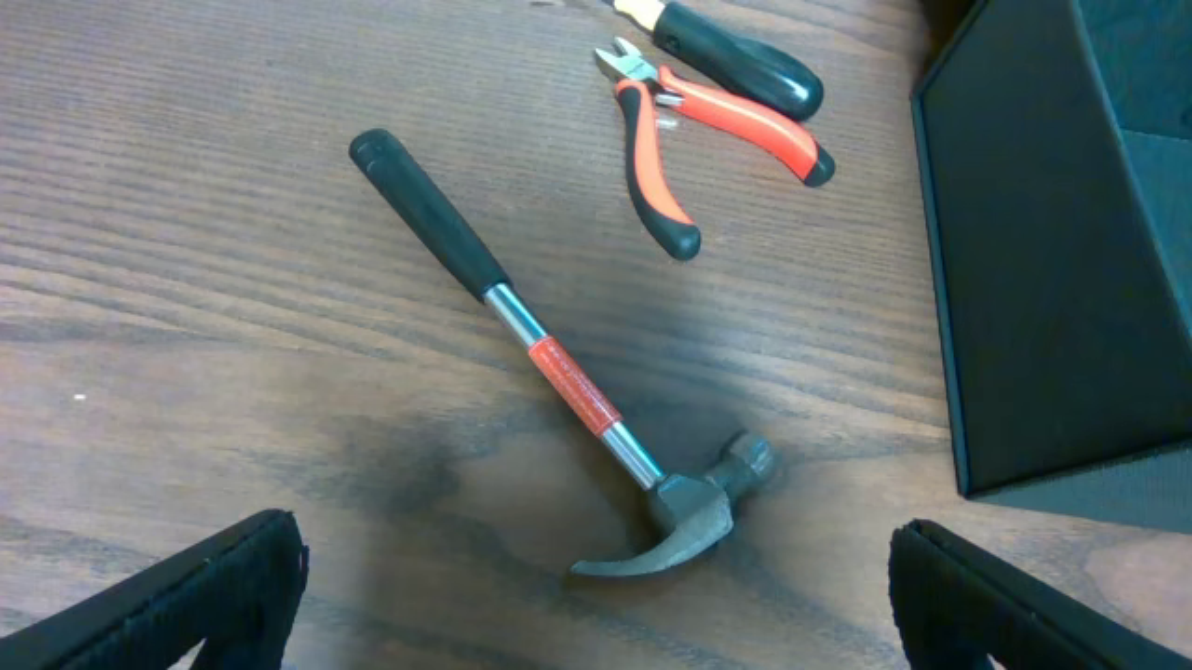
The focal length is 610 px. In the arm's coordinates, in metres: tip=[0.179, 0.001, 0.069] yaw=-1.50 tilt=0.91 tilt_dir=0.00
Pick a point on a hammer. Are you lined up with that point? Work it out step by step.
Hammer: pixel (693, 501)
Going straight down, the gripper lands at: (570, 584)
Error right in the image ≈ 0.033 m
Error up in the image ≈ 0.021 m
Image right, in the arm's axes = (cos(yaw), sin(yaw)) = (cos(-1.50), sin(-1.50)) = (0.071, -0.997)
Image up, in the arm's axes = (-sin(yaw), cos(yaw)) = (0.997, 0.071)
Move = error right × image right + error up × image up = 0.033 × (0.071, -0.997) + 0.021 × (0.997, 0.071) = (0.023, -0.031) m
New position = tip + move = (0.179, 0.001) + (0.023, -0.031) = (0.202, -0.030) m
Distance to move = √(0.023² + (-0.031)²) = 0.039 m
Lined up (within 0.02 m)? 0.039 ≥ 0.02, so no
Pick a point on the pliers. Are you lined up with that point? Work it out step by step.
Pliers: pixel (652, 84)
Going straight down, the gripper lands at: (570, 584)
Error right in the image ≈ 0.027 m
Error up in the image ≈ 0.186 m
Image right, in the arm's axes = (cos(yaw), sin(yaw)) = (cos(-1.50), sin(-1.50)) = (0.071, -0.997)
Image up, in the arm's axes = (-sin(yaw), cos(yaw)) = (0.997, 0.071)
Move = error right × image right + error up × image up = 0.027 × (0.071, -0.997) + 0.186 × (0.997, 0.071) = (0.187, -0.014) m
New position = tip + move = (0.179, 0.001) + (0.187, -0.014) = (0.366, -0.013) m
Distance to move = √(0.187² + (-0.014)²) = 0.188 m
Lined up (within 0.02 m)? 0.188 ≥ 0.02, so no
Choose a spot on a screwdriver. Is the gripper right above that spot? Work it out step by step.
Screwdriver: pixel (755, 71)
Going straight down, the gripper lands at: (570, 584)
Error right in the image ≈ 0.068 m
Error up in the image ≈ 0.192 m
Image right, in the arm's axes = (cos(yaw), sin(yaw)) = (cos(-1.50), sin(-1.50)) = (0.071, -0.997)
Image up, in the arm's axes = (-sin(yaw), cos(yaw)) = (0.997, 0.071)
Move = error right × image right + error up × image up = 0.068 × (0.071, -0.997) + 0.192 × (0.997, 0.071) = (0.196, -0.054) m
New position = tip + move = (0.179, 0.001) + (0.196, -0.054) = (0.375, -0.053) m
Distance to move = √(0.196² + (-0.054)²) = 0.203 m
Lined up (within 0.02 m)? 0.203 ≥ 0.02, so no
